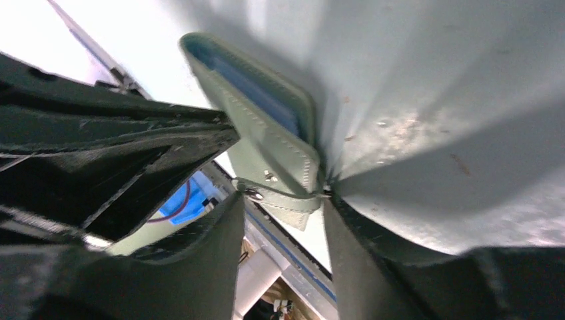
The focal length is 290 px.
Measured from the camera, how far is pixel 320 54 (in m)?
0.08

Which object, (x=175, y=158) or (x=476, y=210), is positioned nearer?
(x=476, y=210)

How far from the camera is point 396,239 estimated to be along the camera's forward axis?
0.274ft

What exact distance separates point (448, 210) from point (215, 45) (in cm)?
10.8

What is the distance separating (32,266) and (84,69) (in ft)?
2.46

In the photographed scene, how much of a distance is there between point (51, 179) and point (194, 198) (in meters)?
0.67

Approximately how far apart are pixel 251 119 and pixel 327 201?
0.05 m

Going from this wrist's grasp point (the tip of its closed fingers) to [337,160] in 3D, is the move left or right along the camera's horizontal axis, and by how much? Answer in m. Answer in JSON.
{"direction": "right", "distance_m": 0.022}

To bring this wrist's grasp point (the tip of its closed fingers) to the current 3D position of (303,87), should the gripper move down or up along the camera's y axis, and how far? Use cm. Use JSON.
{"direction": "up", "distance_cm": 4.3}

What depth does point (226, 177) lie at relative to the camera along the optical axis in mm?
351

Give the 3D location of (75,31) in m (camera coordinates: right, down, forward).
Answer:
(-0.373, -0.232, 0.505)

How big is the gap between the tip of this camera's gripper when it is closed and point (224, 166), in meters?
0.18

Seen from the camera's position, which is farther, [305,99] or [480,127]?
[305,99]

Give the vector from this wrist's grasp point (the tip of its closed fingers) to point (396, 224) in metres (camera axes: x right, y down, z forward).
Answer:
(0.047, 0.009, -0.030)

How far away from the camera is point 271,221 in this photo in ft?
1.08

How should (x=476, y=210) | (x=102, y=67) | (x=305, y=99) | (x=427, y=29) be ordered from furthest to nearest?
(x=102, y=67), (x=305, y=99), (x=476, y=210), (x=427, y=29)

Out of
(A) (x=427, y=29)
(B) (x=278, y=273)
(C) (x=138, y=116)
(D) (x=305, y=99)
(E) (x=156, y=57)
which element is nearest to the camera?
(A) (x=427, y=29)

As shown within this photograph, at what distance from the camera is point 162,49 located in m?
0.20

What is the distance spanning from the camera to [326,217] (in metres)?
0.13

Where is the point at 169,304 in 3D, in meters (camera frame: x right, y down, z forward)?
(-0.023, 0.028, 0.057)

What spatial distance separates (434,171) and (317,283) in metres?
0.33

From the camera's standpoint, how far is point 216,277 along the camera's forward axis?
80 mm

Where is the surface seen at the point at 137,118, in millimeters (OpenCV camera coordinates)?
(-65, -19, 126)

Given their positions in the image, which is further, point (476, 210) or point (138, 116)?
point (138, 116)

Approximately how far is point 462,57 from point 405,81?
15 millimetres

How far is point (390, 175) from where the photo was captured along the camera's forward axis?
3.89 inches

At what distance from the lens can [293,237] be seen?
30.2 centimetres
